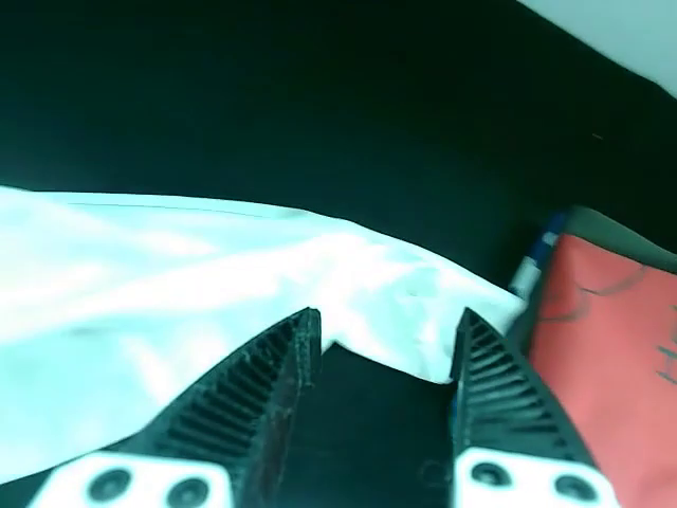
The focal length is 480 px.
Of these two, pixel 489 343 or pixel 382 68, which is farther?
pixel 382 68

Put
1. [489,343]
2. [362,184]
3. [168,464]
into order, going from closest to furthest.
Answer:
[168,464], [489,343], [362,184]

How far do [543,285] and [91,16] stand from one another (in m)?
0.281

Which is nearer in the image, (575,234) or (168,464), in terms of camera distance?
(168,464)

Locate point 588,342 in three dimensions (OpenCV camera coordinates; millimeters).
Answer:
(105, 39, 212)

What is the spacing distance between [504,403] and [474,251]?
0.197 metres

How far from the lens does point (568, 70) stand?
30.6 cm

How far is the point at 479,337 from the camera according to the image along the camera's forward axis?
115mm

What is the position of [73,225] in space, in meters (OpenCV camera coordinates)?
(-0.131, -0.013, 0.227)

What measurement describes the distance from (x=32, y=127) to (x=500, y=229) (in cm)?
26.5

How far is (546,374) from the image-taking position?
20.9 centimetres

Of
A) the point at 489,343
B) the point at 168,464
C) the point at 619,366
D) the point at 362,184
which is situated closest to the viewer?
the point at 168,464

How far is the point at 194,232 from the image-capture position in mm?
237

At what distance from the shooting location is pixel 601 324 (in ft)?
0.715

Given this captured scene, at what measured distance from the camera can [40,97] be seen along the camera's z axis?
0.833ft

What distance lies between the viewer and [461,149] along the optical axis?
0.288m

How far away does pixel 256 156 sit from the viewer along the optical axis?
0.268 metres

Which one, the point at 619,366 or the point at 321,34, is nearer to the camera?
the point at 619,366

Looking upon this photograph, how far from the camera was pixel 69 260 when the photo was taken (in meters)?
0.223

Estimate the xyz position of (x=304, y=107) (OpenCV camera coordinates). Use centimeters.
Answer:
(-2.7, -8.5, 27.6)

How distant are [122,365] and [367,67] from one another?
210mm

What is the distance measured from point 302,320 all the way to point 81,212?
0.158 metres
